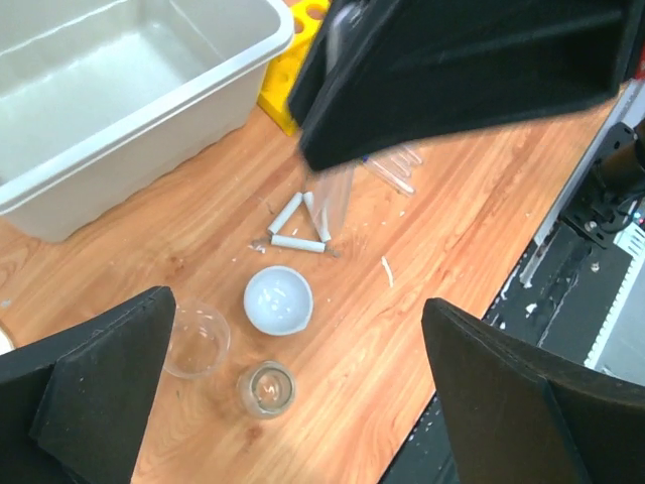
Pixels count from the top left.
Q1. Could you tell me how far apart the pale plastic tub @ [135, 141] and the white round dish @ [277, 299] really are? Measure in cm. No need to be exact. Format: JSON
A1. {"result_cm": 19}

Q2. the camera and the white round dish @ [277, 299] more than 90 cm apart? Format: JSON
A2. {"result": false}

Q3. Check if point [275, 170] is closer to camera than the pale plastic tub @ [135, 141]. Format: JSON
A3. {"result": false}

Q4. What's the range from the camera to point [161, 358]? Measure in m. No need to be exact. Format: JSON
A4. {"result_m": 0.14}

